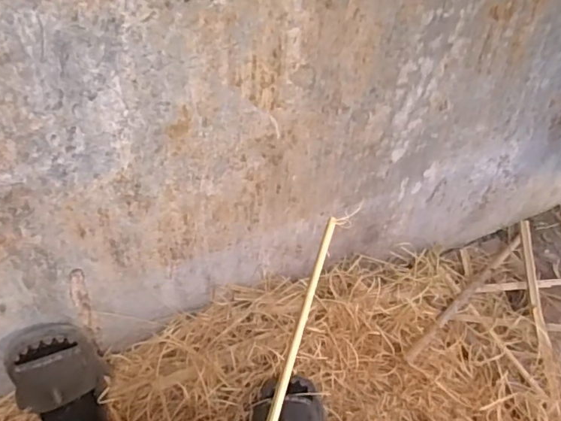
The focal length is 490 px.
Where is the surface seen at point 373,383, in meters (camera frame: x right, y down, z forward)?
(0.182, 0.337, 0.963)

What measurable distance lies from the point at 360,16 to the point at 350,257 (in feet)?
1.768

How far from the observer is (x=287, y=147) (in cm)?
81.8

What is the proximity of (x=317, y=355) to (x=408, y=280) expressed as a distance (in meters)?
0.287

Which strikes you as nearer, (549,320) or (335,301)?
(335,301)

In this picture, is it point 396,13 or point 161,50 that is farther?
point 396,13

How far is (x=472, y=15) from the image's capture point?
829 millimetres

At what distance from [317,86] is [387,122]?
19.3 centimetres

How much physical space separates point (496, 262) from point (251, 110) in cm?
87.7

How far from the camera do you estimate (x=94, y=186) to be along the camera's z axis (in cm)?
68.9

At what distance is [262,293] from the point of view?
0.999 m

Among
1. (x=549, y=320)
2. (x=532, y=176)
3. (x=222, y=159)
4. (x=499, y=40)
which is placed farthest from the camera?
(x=532, y=176)

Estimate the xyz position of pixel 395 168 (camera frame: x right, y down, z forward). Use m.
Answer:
(0.235, -0.085, 1.008)

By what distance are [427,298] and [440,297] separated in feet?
0.107

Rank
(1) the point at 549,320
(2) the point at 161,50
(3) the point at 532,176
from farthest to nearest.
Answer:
(3) the point at 532,176
(1) the point at 549,320
(2) the point at 161,50

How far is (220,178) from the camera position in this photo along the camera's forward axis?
78.8cm

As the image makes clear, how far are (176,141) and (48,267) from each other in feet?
0.884

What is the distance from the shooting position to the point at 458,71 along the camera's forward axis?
0.907 m

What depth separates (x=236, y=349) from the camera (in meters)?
0.965

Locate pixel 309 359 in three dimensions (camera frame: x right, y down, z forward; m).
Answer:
(0.057, 0.289, 0.956)

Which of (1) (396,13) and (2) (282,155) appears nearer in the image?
(1) (396,13)

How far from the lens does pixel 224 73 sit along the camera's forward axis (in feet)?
2.203

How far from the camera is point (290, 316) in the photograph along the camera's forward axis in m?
0.977
